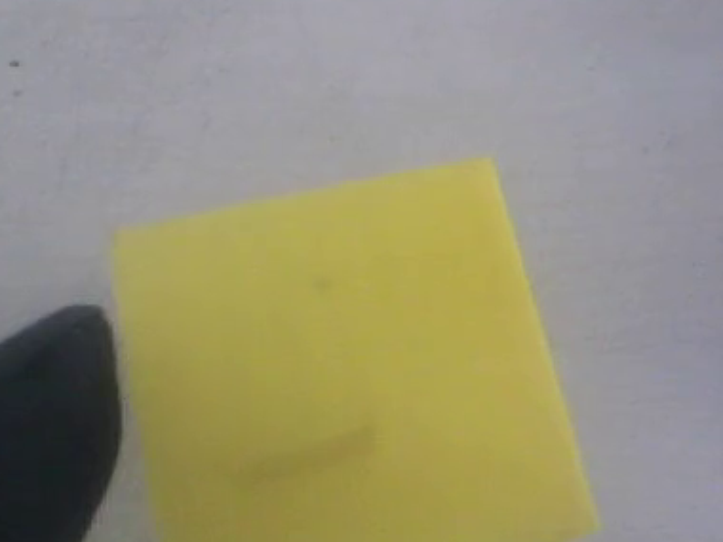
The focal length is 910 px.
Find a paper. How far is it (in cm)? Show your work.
Location: (349, 404)
Endpoints: (146, 450), (550, 367)
Size in the image = √((550 - 146)² + (450 - 367)²) = 412 px
True size ≈ 5.9 cm
Depth = focal length · true size / size in the image = 910 · 5.9 / 412 = 13.0 cm
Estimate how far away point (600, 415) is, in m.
0.201
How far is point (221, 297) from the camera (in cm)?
13.6
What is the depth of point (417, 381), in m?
0.137
